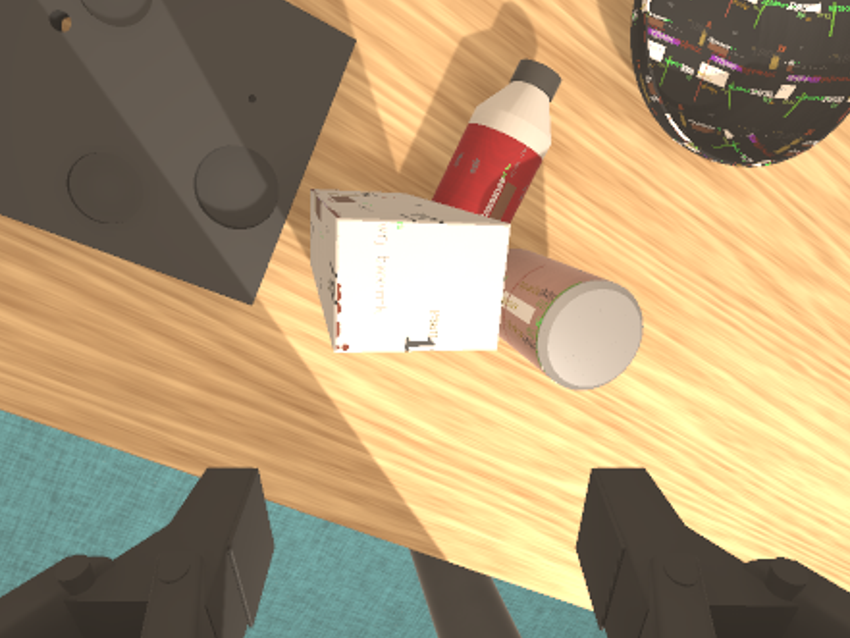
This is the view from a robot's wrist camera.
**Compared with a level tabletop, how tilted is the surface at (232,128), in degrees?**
0°

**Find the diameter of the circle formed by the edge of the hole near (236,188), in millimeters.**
51 mm

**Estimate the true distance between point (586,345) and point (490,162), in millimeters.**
126 mm

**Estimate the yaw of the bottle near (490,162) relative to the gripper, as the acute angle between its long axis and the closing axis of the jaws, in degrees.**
63°

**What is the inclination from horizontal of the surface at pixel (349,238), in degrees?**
0°

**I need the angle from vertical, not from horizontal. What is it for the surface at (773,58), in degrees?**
48°

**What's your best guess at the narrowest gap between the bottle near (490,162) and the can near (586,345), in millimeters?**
10 mm

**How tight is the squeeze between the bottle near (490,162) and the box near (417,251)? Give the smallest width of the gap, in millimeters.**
6 mm

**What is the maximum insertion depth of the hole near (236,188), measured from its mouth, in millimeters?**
13 mm

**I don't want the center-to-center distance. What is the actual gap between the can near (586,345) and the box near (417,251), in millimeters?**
57 mm

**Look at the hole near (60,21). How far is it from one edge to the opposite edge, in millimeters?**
11 mm

